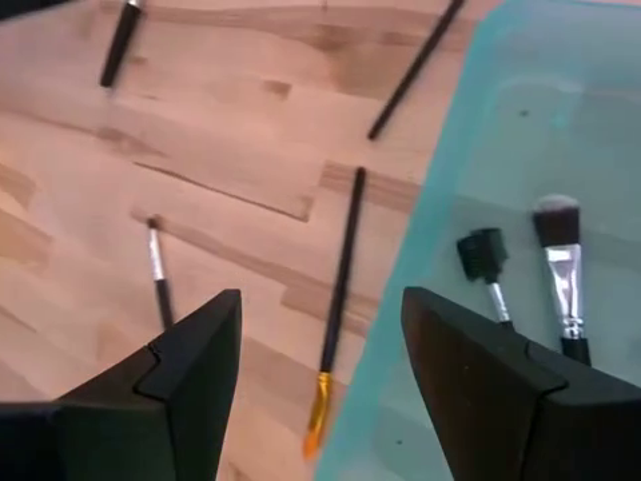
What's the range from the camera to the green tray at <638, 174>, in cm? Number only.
22.4
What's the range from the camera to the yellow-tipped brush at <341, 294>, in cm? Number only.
27.6
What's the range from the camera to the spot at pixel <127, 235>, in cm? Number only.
34.8
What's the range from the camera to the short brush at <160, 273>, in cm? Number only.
33.0
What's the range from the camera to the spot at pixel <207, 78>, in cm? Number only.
32.8
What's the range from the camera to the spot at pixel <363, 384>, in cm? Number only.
26.8
